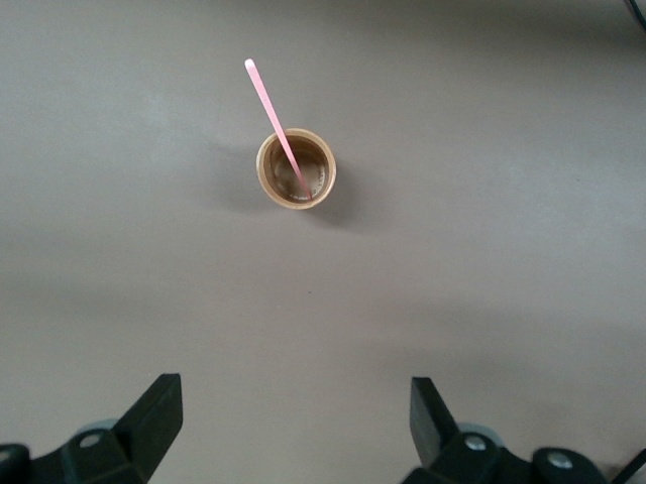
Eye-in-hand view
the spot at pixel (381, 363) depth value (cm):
55.8
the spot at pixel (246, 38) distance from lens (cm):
50.3
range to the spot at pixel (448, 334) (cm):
55.3
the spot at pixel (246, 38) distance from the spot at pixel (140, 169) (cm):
22.2
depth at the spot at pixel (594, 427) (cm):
57.2
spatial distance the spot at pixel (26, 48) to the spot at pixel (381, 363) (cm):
63.3
